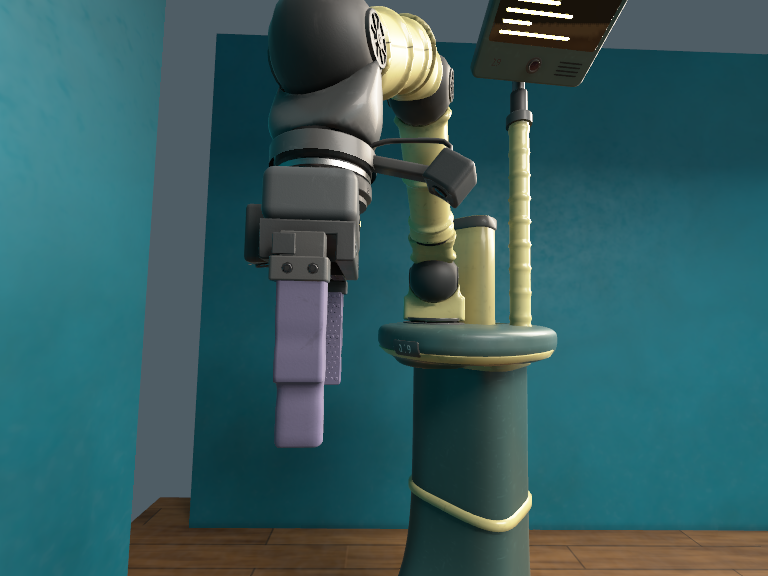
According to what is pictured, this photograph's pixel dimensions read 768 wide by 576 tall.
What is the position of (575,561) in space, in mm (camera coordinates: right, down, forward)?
(821, 1173, 1390)

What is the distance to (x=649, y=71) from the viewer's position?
1757mm

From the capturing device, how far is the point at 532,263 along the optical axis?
5.491 feet

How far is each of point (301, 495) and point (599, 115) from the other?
2.482 metres

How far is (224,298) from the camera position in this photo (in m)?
1.626

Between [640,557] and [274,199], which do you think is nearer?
[274,199]

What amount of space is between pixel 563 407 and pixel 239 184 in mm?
1997

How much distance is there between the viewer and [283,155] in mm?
191

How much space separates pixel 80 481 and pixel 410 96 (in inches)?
43.08

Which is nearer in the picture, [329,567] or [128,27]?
[128,27]

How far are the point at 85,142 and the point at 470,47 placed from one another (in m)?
1.794

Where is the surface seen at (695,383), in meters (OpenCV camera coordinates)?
(1.589, 0.487, 1.653)

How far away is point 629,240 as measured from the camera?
169.3 centimetres

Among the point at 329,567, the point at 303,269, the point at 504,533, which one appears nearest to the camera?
the point at 303,269

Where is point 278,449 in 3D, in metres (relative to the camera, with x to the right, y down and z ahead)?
(-0.516, 0.790, 1.585)

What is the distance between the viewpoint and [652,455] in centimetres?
162.5

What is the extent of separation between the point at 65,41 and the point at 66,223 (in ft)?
1.305

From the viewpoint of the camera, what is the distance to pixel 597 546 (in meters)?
1.482

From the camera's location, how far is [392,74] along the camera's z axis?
0.272 meters

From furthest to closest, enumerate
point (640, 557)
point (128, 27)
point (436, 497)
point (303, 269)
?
point (640, 557) > point (128, 27) > point (436, 497) > point (303, 269)

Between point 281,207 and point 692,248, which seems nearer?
point 281,207

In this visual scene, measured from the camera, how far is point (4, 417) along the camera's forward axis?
610 millimetres

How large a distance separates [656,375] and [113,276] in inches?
90.44
